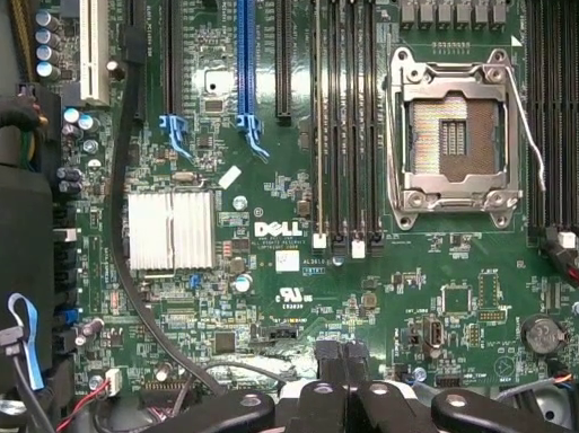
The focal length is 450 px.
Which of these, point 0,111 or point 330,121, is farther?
point 330,121

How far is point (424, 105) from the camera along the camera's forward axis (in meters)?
0.247

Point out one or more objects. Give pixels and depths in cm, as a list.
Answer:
- empty CPU socket [454,135]: 24.8 cm
- silver heatsink [173,230]: 24.4 cm

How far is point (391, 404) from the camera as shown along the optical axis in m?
0.099

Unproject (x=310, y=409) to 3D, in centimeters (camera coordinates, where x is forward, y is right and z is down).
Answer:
(9.6, 0.5, 4.2)

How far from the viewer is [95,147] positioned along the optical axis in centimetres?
25.2

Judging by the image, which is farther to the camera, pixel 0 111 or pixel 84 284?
pixel 84 284

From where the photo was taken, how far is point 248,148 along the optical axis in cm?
25.2

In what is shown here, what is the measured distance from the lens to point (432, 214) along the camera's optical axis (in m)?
0.249

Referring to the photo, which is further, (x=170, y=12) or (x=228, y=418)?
(x=170, y=12)

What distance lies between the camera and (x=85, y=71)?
240 millimetres

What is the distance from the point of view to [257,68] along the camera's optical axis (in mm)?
252

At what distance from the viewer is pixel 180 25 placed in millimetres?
251

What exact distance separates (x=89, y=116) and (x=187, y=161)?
0.057m

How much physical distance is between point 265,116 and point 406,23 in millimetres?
95

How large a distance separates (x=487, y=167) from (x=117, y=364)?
23.6 cm

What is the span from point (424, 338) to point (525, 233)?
84 millimetres

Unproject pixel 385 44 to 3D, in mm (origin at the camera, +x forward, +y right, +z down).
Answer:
(250, 55, -98)
